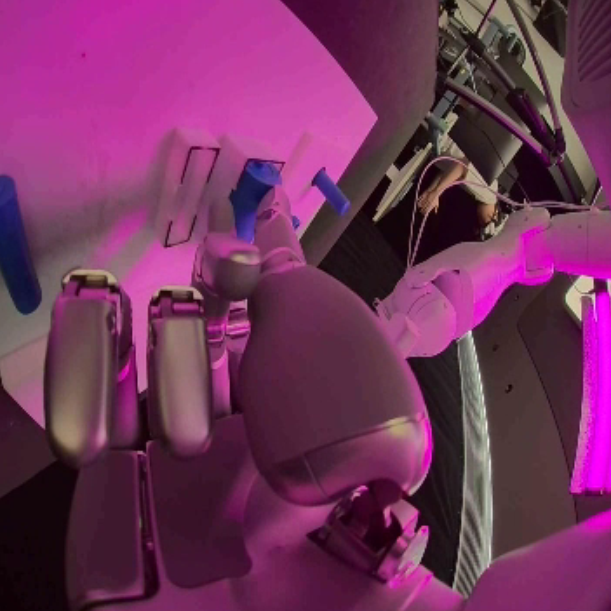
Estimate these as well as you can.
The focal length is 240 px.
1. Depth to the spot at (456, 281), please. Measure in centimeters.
Close to 33.1 cm.
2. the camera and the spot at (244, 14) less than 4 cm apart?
Nope
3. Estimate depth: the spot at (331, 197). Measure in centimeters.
I'd say 22.8 cm.
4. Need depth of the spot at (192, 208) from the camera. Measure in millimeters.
Close to 114 mm.
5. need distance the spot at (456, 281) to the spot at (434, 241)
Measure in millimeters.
Estimated: 2698 mm.
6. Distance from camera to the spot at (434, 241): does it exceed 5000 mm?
Nope
